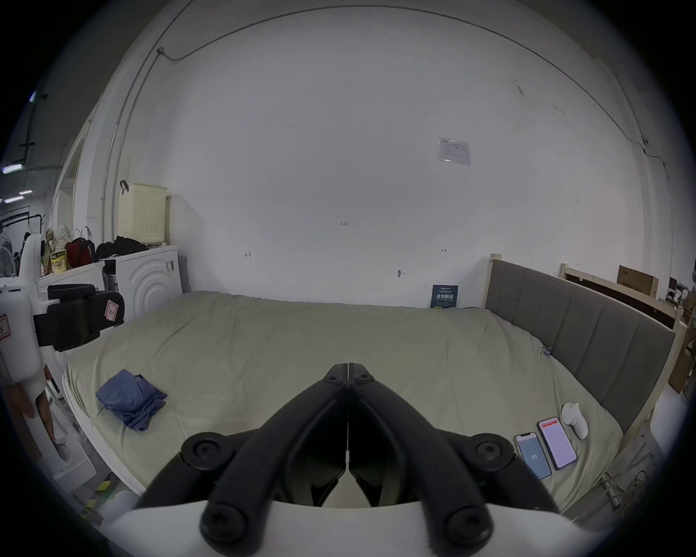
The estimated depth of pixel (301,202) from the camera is 117.2 centimeters.
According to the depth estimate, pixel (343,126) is 104.5 centimeters from the camera.
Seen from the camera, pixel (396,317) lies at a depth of 101.2 centimeters.
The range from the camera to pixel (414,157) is 105.7 centimeters.
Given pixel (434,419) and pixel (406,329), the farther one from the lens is pixel (406,329).
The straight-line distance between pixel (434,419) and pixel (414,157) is 127.0 centimeters.
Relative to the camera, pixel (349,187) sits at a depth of 113.1 centimeters.
